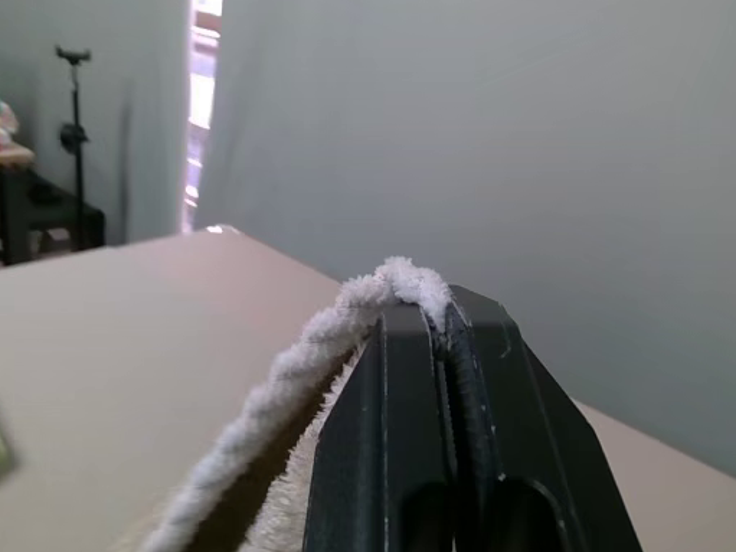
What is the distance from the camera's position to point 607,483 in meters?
0.06

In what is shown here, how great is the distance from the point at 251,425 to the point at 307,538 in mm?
38

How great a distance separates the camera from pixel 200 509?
0.308 ft

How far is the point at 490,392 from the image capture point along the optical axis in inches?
2.63

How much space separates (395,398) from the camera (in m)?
0.07

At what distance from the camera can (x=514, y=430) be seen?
0.06 metres

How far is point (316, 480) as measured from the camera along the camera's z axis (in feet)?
0.21

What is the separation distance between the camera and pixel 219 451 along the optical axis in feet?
0.31

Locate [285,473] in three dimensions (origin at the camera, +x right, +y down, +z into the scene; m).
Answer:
(-0.014, 0.033, 0.096)

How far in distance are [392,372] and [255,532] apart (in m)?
0.04

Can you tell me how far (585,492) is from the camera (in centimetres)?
6.0

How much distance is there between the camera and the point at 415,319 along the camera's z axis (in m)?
0.08

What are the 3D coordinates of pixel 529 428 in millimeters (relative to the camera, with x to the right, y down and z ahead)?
(18, 17, 63)

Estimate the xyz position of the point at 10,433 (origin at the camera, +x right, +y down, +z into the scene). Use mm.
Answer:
(-286, 126, 459)
